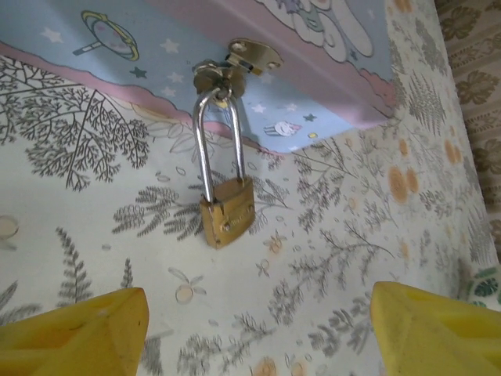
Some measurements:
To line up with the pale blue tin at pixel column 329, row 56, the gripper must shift right.
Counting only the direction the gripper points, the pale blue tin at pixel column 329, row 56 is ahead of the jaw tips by 6.1 centimeters.
